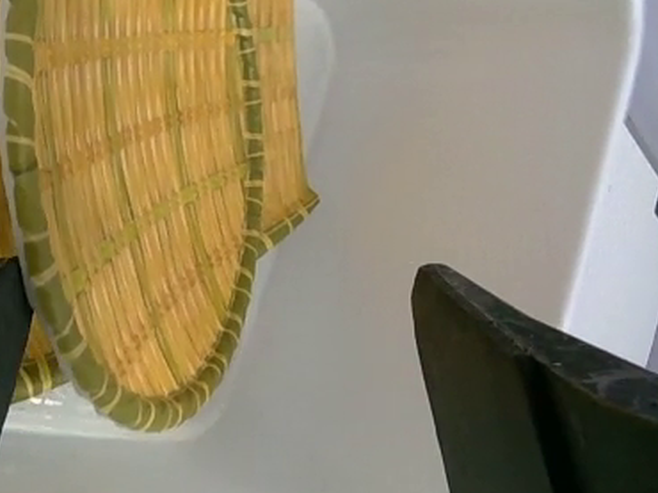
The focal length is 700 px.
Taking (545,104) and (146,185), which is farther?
(545,104)

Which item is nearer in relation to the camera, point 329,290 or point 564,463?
point 564,463

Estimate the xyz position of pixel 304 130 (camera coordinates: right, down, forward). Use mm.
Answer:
(-13, -61, 366)

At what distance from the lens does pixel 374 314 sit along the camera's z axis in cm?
32.3

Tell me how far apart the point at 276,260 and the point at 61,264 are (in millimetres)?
214

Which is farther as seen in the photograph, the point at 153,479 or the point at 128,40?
the point at 153,479

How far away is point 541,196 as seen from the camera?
292 mm

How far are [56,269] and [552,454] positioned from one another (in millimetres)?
106

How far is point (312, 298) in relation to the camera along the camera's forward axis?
1.129 feet

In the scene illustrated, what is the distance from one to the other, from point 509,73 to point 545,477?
0.25 meters

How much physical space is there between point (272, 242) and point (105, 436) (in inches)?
4.81

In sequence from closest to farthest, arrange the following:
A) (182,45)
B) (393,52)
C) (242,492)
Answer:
1. (182,45)
2. (242,492)
3. (393,52)

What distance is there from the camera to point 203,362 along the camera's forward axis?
23.6cm

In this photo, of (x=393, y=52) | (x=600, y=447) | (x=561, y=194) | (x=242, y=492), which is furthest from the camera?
(x=393, y=52)

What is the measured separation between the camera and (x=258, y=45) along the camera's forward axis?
270 millimetres

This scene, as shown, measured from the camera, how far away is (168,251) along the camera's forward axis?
8.75 inches

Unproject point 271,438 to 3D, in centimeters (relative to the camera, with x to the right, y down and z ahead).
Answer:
(-2.8, 8.9, 33.0)

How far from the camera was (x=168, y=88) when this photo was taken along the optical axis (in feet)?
0.72

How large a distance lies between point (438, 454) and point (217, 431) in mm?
114

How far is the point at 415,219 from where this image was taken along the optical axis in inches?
12.69

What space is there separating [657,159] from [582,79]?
682 mm

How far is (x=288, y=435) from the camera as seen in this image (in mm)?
327

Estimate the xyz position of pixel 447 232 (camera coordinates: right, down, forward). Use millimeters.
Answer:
(51, -7, 312)
